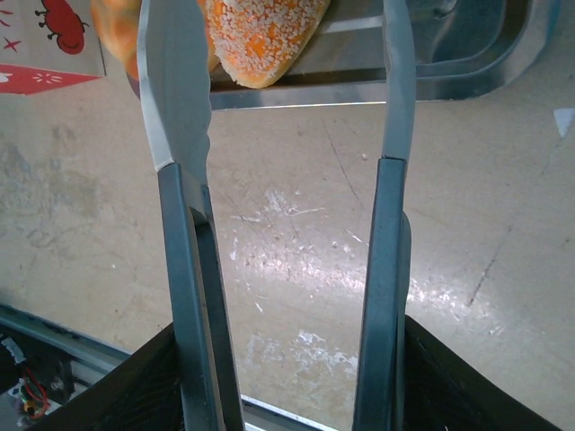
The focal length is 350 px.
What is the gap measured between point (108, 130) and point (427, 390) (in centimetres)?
30.3

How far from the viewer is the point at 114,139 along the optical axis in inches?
11.48

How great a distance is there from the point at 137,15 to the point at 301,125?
0.125 m

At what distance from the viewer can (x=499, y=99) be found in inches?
6.98

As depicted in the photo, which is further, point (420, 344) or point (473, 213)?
point (473, 213)

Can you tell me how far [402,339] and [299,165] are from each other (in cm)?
16.1

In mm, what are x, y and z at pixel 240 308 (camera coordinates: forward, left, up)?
(279, 37, -75)

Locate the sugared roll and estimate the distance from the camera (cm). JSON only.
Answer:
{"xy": [265, 31], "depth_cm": 17.1}

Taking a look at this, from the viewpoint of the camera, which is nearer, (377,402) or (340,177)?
(377,402)

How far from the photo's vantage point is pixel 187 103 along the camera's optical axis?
9.6 centimetres

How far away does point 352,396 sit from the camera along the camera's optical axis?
0.255m

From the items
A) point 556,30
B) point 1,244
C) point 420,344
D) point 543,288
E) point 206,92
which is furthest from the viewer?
point 1,244

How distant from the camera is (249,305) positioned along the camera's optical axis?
27.4cm

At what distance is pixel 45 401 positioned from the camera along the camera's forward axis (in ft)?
1.395

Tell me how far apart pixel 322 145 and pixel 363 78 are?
4.5 centimetres

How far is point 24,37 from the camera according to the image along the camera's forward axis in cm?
22.7

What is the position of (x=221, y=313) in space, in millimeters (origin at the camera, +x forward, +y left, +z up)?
(91, 17, -26)

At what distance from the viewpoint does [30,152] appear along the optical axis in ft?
1.122
